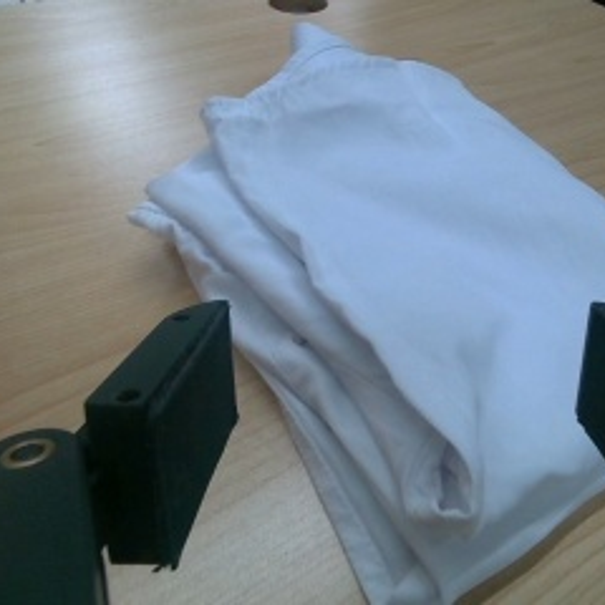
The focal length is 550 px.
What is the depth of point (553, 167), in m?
0.25
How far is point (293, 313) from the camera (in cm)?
18.7
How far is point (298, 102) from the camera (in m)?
0.24
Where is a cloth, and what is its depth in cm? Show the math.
Pixel: (419, 253)
Edges: (264, 83), (594, 497)
Size in the image = sqrt((594 - 264)^2 + (497 - 83)^2) = 529 px
Physical size: about 20.9 cm
Depth = focal length * physical size / size in the image = 550 * 20.9 / 529 = 21.7 cm
